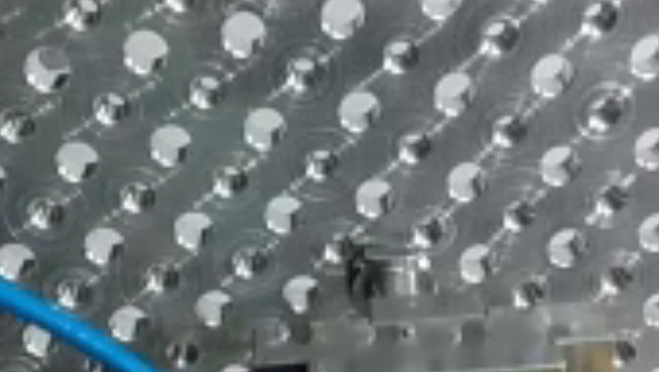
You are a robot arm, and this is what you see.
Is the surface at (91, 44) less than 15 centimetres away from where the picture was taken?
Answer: nope
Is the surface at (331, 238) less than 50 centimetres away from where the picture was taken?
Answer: yep
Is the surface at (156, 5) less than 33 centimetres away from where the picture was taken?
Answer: yep
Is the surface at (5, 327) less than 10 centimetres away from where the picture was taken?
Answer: nope
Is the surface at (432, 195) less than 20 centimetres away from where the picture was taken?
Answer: nope
